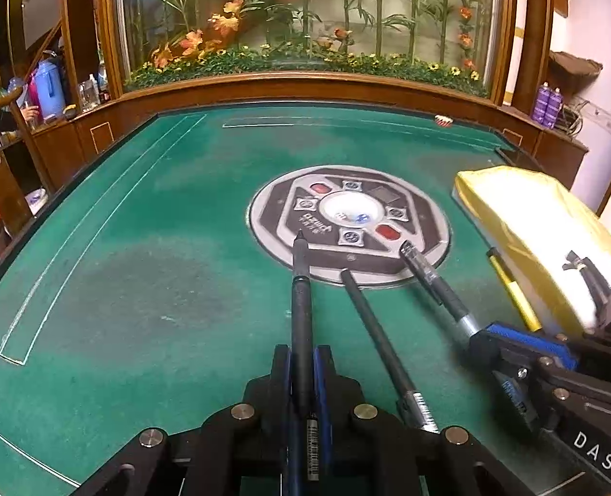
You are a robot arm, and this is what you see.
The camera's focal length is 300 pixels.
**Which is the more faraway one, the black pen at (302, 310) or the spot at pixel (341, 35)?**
The spot at pixel (341, 35)

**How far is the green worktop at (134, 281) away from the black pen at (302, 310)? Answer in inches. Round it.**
6 inches

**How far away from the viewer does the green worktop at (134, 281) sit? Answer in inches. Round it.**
8 inches

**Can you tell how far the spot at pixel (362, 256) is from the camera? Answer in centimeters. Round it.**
24 centimeters

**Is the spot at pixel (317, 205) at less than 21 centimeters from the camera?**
No

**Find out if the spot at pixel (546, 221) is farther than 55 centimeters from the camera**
No

